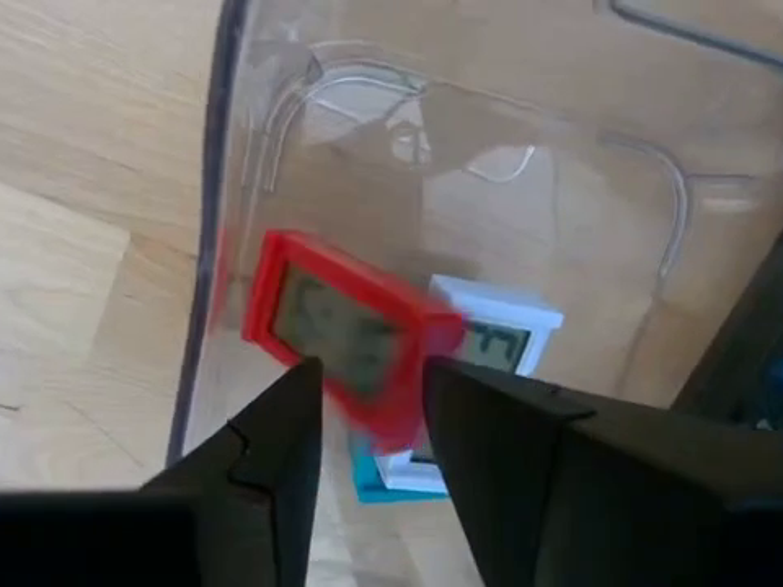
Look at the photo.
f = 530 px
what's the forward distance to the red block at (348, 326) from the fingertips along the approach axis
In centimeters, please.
2.9
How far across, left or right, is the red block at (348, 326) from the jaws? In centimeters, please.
left: 0.6
